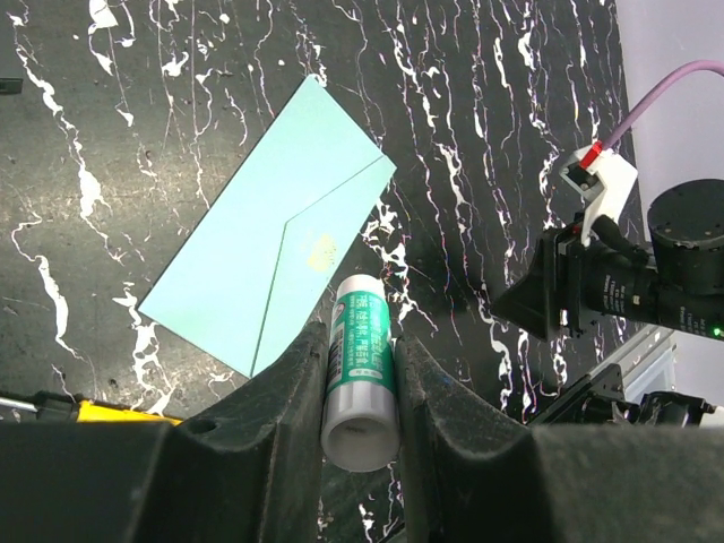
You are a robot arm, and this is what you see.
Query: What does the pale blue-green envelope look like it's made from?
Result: Paper
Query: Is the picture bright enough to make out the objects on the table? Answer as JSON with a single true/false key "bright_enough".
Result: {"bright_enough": true}
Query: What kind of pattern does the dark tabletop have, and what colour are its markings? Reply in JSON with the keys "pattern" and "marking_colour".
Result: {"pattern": "marble-like veins", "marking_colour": "white"}
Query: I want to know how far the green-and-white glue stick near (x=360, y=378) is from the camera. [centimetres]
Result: 12
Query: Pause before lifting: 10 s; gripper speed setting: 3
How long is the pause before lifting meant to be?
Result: 10 s
